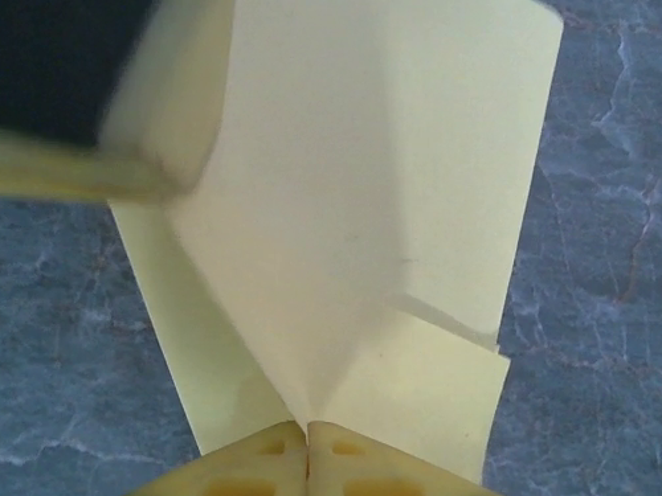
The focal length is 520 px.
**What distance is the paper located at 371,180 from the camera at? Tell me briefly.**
Roughly 5.1 inches.

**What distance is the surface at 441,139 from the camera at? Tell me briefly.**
Roughly 5.4 inches.

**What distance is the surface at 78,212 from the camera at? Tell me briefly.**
Roughly 4.6 inches.

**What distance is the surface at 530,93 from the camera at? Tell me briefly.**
Roughly 5.9 inches.

